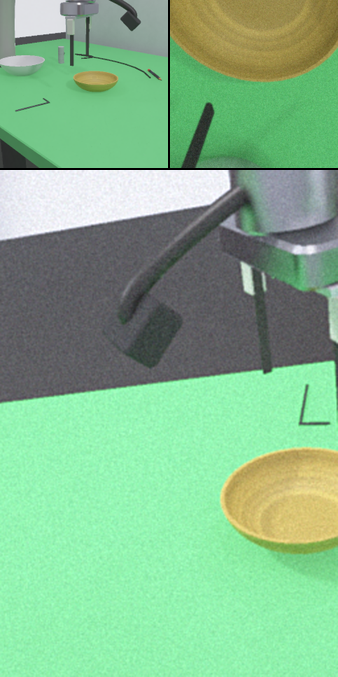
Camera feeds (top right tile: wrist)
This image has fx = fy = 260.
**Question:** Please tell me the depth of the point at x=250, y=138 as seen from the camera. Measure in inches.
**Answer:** It's roughly 11.9 in from the lens.

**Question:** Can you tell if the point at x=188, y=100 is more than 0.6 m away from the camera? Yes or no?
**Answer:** no

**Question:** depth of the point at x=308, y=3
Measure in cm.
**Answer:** Estimated at 17.3 cm.

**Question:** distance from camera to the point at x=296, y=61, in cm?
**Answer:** I'd estimate 18.8 cm.

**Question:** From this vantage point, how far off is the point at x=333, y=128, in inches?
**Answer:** Around 10.7 in.

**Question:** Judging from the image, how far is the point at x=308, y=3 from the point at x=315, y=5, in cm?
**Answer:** About 0.5 cm apart.

